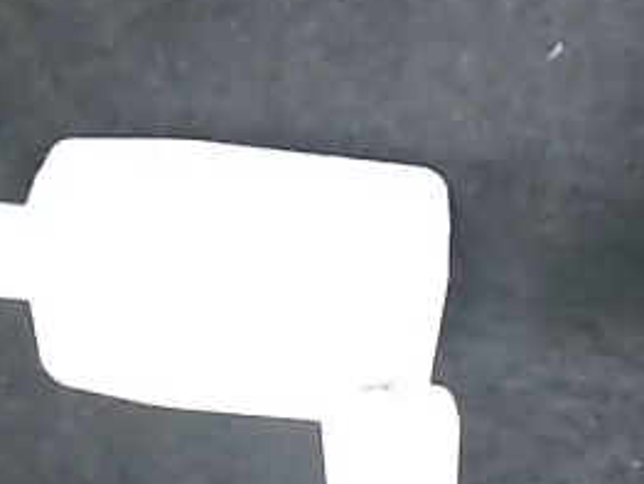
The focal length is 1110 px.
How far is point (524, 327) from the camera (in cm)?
15.5
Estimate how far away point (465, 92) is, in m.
0.13
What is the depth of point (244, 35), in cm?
12.8
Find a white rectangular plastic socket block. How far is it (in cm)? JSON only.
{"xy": [195, 273], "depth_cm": 13.3}
